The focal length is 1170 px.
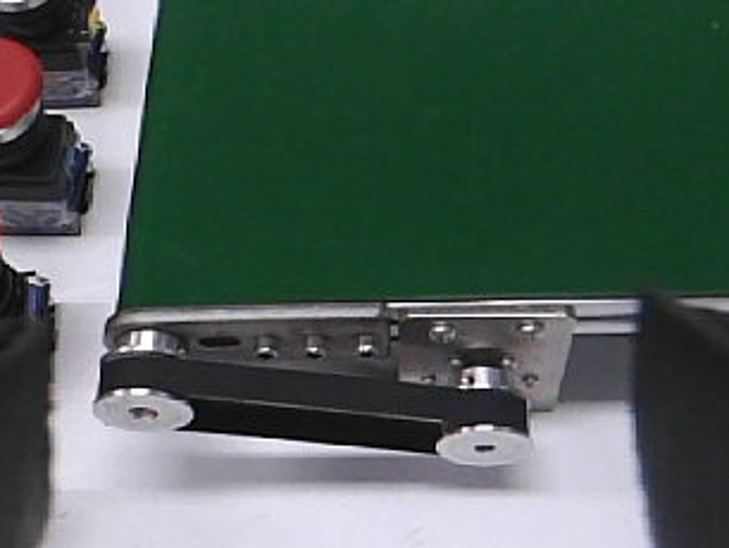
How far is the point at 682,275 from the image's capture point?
0.328 metres

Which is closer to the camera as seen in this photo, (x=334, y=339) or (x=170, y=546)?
(x=334, y=339)

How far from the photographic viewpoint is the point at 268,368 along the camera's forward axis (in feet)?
1.092

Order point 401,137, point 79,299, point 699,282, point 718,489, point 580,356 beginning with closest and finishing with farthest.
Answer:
point 718,489
point 699,282
point 401,137
point 580,356
point 79,299

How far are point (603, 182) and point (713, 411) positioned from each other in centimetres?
24.5

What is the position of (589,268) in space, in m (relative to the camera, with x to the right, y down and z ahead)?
(0.063, -0.002, 0.330)

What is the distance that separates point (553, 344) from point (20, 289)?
171 millimetres

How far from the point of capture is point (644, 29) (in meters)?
0.370

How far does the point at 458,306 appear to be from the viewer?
1.079 feet

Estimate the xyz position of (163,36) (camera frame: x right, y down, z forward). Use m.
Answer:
(-0.067, -0.079, 0.382)

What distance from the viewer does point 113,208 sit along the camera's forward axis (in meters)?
0.432

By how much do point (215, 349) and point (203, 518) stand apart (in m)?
0.065

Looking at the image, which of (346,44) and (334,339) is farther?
(346,44)

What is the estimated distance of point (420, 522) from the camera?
372mm

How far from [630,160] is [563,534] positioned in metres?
0.114

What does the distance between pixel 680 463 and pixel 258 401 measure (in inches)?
8.85

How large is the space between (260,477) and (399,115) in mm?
123

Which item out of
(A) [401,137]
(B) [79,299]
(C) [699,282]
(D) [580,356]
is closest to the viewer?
(C) [699,282]

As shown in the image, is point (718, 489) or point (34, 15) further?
point (34, 15)

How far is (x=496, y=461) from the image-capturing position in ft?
1.171

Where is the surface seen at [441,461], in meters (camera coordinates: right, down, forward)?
(0.024, 0.058, 0.381)

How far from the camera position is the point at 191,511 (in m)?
0.378

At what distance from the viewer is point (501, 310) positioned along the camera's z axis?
12.95 inches
